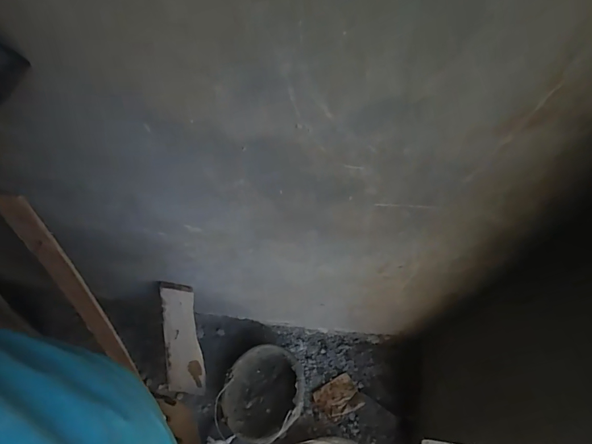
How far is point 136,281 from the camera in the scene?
2.985 feet

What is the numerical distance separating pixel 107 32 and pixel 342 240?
36.4cm

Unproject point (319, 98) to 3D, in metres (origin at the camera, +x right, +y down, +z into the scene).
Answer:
(0.018, -0.096, 0.302)

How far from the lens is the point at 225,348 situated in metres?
1.295

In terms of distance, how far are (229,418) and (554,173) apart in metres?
1.063

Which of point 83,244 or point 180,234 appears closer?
point 180,234

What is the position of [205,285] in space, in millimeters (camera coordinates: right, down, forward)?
(-201, 142, 862)

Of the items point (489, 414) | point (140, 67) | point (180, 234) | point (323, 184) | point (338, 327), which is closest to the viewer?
point (140, 67)

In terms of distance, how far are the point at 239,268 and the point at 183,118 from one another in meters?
0.431

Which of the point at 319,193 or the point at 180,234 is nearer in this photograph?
the point at 319,193

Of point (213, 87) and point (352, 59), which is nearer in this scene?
point (352, 59)

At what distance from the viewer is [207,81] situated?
29.9cm

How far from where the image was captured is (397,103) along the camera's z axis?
295 mm

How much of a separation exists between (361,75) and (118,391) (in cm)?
31.8

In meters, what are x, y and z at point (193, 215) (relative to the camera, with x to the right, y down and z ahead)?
(-0.135, -0.008, 0.518)

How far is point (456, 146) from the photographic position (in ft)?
1.078

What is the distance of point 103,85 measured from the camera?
0.306m

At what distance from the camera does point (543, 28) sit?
0.748ft

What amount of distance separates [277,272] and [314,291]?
136mm

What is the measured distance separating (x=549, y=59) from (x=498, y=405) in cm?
86.7

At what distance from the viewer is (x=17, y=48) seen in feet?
0.958

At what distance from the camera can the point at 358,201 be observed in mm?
437

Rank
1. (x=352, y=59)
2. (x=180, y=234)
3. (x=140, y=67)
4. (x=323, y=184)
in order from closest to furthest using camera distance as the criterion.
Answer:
(x=352, y=59), (x=140, y=67), (x=323, y=184), (x=180, y=234)
